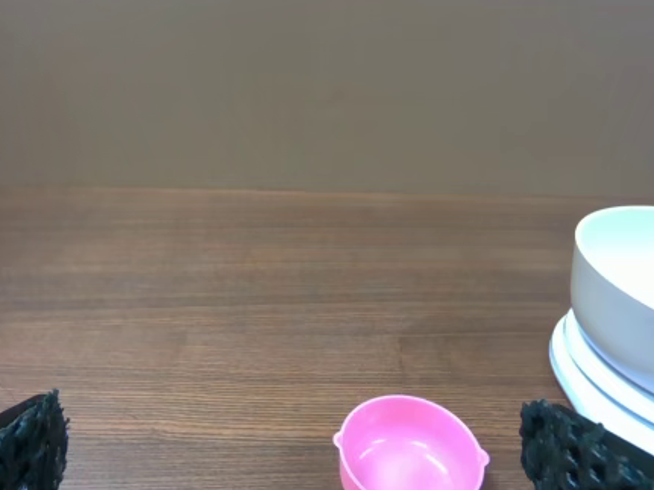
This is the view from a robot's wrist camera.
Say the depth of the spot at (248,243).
Around 19.5 in.
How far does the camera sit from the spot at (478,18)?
Around 20.8 in.
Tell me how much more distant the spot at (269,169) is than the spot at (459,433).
Around 13.2 in.
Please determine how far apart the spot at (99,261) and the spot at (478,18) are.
Around 18.1 in.
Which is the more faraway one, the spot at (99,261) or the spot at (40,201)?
The spot at (40,201).
